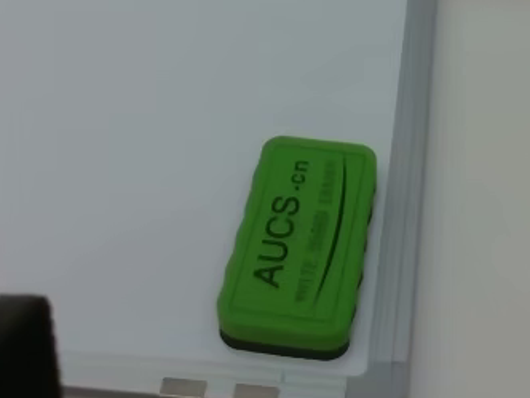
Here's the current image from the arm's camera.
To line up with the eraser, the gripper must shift left.
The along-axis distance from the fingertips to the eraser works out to 28.7 centimetres.
